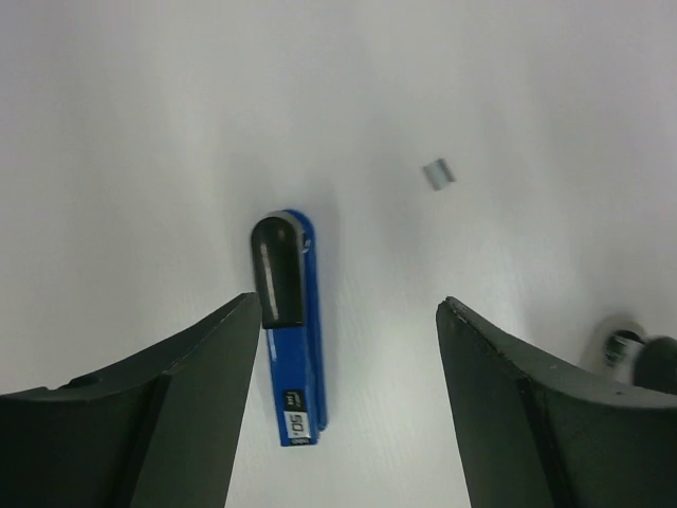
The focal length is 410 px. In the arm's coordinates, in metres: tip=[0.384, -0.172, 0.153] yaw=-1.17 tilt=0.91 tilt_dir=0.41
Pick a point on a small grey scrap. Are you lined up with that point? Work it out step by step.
Small grey scrap: pixel (438, 174)
Going straight down, the gripper lands at: (349, 289)
Error right in the picture ≈ 0.061 m
Error up in the picture ≈ 0.080 m
Picture right, in the arm's axes = (cos(yaw), sin(yaw)) = (cos(-1.17), sin(-1.17)) = (0.390, -0.921)
Picture up, in the arm's axes = (-sin(yaw), cos(yaw)) = (0.921, 0.390)
Move = error right * picture right + error up * picture up = 0.061 * (0.390, -0.921) + 0.080 * (0.921, 0.390) = (0.097, -0.025) m
Goal = tip + move = (0.384, -0.172) + (0.097, -0.025) = (0.481, -0.197) m
Length of the move = sqrt(0.097^2 + (-0.025)^2) = 0.100 m
Lined up (within 0.02 m)? 0.100 >= 0.02, so no
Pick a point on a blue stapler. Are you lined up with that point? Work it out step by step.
Blue stapler: pixel (282, 237)
Going straight down, the gripper lands at: (349, 289)
Error right in the picture ≈ -0.037 m
Error up in the picture ≈ 0.032 m
Picture right, in the arm's axes = (cos(yaw), sin(yaw)) = (cos(-1.17), sin(-1.17)) = (0.390, -0.921)
Picture up, in the arm's axes = (-sin(yaw), cos(yaw)) = (0.921, 0.390)
Move = error right * picture right + error up * picture up = -0.037 * (0.390, -0.921) + 0.032 * (0.921, 0.390) = (0.015, 0.047) m
Goal = tip + move = (0.384, -0.172) + (0.015, 0.047) = (0.399, -0.125) m
Length of the move = sqrt(0.015^2 + 0.047^2) = 0.049 m
Lined up (within 0.02 m)? 0.049 >= 0.02, so no
